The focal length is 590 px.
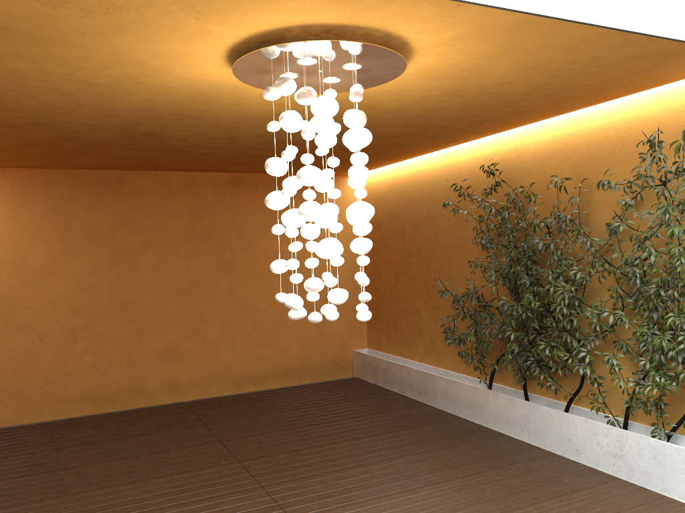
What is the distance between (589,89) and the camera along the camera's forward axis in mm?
4356

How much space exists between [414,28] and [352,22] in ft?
1.10

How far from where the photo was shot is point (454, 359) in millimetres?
6970

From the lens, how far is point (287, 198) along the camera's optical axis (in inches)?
133

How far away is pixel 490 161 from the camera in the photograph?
6.26 meters

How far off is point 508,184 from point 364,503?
340cm

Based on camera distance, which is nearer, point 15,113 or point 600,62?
point 600,62

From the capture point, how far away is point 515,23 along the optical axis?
300cm

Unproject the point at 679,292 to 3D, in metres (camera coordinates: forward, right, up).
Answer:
(4.41, 2.51, -0.27)

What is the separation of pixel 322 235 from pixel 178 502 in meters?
4.74

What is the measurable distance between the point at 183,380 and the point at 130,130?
376cm

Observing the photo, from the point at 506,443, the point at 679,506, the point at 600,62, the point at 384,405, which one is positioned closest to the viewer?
the point at 600,62

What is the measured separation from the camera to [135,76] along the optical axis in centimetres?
362

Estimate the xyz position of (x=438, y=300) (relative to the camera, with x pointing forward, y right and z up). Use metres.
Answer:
(7.21, 1.17, -0.53)

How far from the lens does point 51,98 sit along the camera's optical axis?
4.04m

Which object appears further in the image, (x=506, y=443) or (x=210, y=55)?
(x=506, y=443)

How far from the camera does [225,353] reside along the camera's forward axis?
7.98 m

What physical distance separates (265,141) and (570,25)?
343 centimetres

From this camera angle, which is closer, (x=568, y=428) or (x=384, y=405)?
(x=568, y=428)

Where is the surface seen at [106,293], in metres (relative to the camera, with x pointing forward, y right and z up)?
(7.33, -2.92, -0.46)

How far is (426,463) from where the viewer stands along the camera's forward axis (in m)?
5.14

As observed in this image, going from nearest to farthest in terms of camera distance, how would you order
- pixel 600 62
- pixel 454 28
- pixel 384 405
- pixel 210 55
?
pixel 454 28 → pixel 210 55 → pixel 600 62 → pixel 384 405

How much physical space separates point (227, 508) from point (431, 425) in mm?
2579
